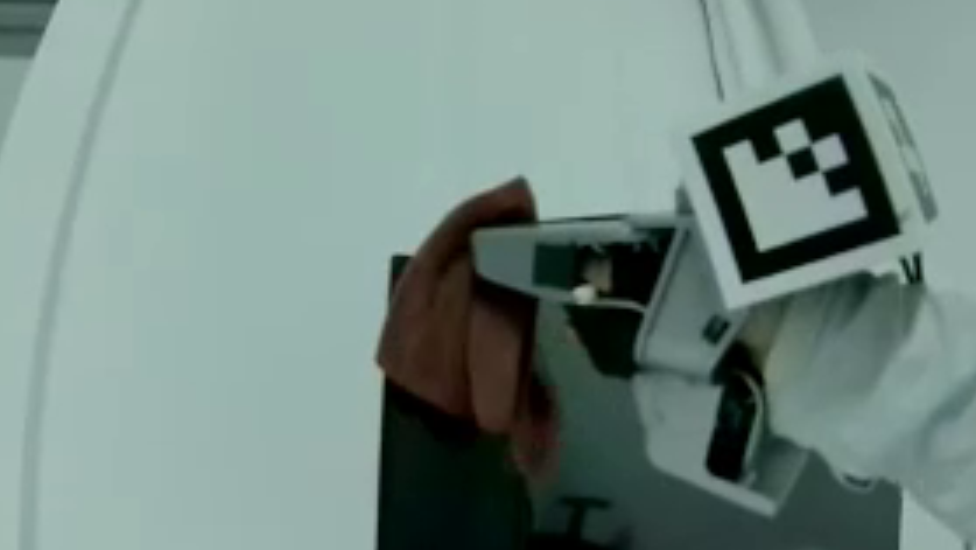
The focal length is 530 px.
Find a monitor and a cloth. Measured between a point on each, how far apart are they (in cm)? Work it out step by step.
Monitor: at (634, 523), depth ≈ 41.1 cm
Cloth: at (460, 327), depth ≈ 27.8 cm
Gap in the image plane ≈ 21.3 cm
Depth gap = 41.1 − 27.8 = 13.3 cm
Total distance = √(gap in the image plane² + depth gap²) = √(21.3² + 13.3²) = 25.1 cm
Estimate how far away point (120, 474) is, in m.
0.482
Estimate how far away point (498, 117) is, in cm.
72.7
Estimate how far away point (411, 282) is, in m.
0.280
